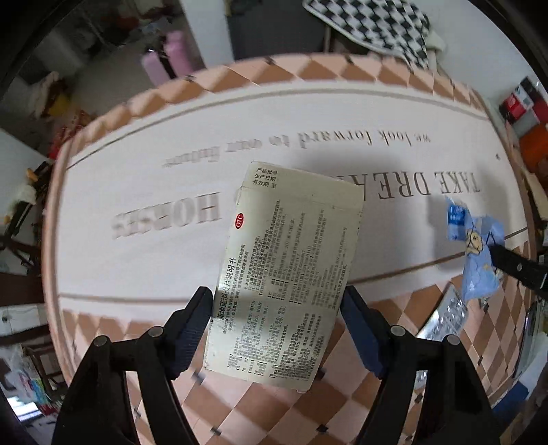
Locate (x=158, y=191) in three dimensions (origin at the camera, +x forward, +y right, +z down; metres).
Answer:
(0.199, -0.127, -0.045)

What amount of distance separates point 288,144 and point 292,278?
0.142 m

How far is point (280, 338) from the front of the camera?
11.5cm

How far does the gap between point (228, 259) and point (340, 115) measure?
0.198 metres

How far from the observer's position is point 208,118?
0.212 metres

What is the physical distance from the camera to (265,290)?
0.116 m

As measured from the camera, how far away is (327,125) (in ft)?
0.659

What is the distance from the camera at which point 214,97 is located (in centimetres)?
21.8

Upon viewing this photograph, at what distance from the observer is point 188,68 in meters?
0.798

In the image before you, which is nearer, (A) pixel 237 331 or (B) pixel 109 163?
(A) pixel 237 331

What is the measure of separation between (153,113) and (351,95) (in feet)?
0.871

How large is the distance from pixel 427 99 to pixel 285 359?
373 millimetres

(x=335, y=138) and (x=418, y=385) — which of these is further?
(x=335, y=138)

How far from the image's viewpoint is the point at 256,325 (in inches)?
4.55

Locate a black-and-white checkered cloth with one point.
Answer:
[373, 23]

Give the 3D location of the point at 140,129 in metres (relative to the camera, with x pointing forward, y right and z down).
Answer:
(0.219, -0.186, -0.142)

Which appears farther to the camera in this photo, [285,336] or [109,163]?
[109,163]

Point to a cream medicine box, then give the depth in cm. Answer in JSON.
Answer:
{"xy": [290, 273], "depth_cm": 11.6}

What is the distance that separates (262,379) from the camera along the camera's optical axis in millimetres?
114
